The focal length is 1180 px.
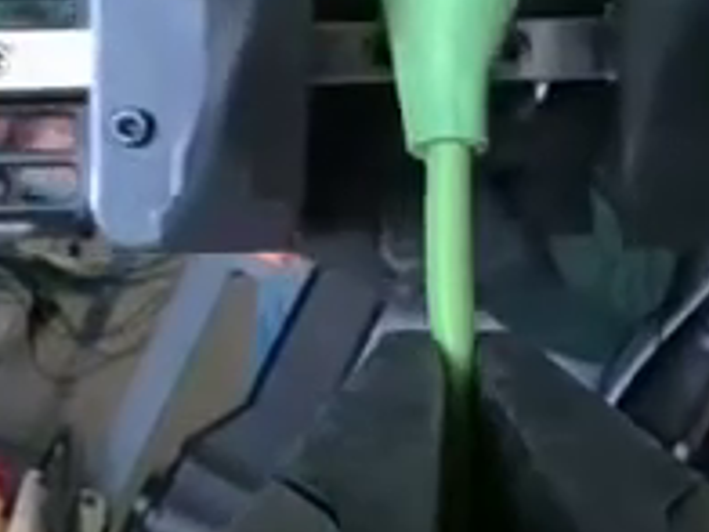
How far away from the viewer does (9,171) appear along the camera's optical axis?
194mm

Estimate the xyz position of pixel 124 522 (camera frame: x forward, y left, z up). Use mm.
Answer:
(710, 137, -152)

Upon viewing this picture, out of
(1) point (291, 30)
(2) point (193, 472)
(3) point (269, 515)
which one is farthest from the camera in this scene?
(2) point (193, 472)

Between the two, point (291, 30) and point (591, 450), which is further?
point (291, 30)

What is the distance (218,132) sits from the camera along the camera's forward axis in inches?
6.11

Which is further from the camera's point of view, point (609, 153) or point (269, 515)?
point (609, 153)

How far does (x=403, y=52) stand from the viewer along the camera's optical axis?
0.354 ft

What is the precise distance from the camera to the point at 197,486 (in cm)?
52.5

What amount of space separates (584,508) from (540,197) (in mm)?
119

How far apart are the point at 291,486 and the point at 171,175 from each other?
0.091 metres

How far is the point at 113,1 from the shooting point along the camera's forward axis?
0.160 m

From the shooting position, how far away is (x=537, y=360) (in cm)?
9.8

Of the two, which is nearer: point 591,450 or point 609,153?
point 591,450

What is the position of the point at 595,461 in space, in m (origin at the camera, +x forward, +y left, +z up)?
(0.079, -0.016, -0.013)

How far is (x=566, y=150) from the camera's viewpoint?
0.182m

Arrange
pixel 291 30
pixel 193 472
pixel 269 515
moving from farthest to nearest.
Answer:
1. pixel 193 472
2. pixel 291 30
3. pixel 269 515

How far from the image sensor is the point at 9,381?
2.319 m

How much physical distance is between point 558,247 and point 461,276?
0.097 m

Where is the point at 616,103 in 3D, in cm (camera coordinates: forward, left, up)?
(16.6, -3.7, 2.3)

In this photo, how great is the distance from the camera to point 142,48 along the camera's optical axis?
0.158 meters

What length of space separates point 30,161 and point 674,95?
10.4cm

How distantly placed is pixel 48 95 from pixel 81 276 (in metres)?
2.610
